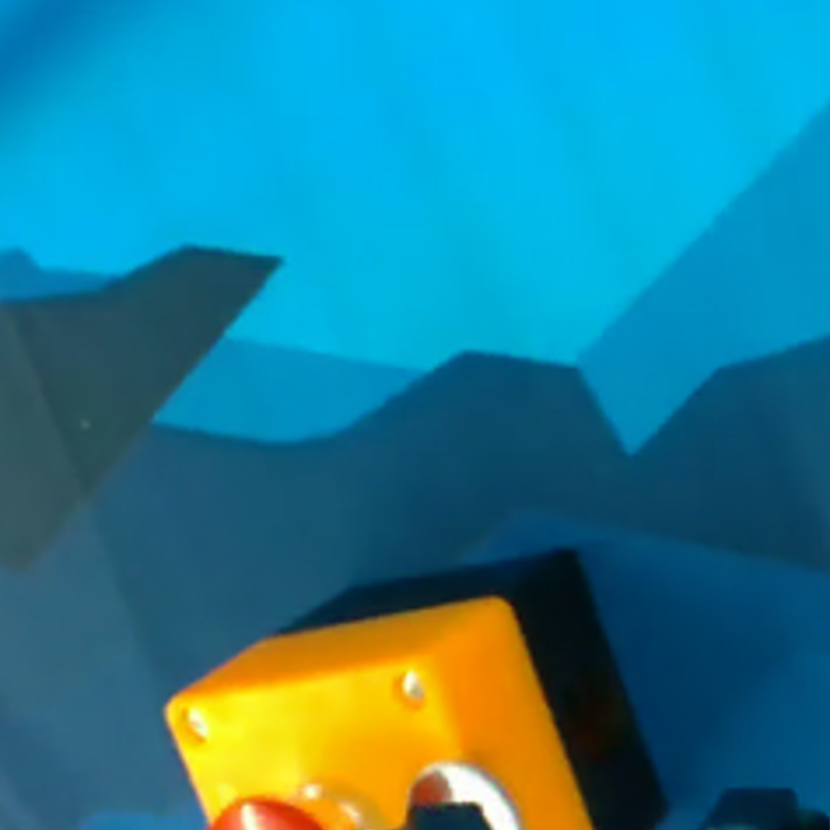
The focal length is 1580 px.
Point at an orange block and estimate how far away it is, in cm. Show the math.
Location: (400, 740)
Endpoints: (190, 778), (624, 695)
Span in pixels = √((624 − 190)² + (778 − 695)²) = 442 px
True span ≈ 10.1 cm
Depth = focal length × true span / span in pixels = 1580 × 10.1 / 442 = 36.1 cm
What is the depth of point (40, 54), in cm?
40.1
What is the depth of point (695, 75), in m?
0.326
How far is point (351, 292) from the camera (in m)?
0.384
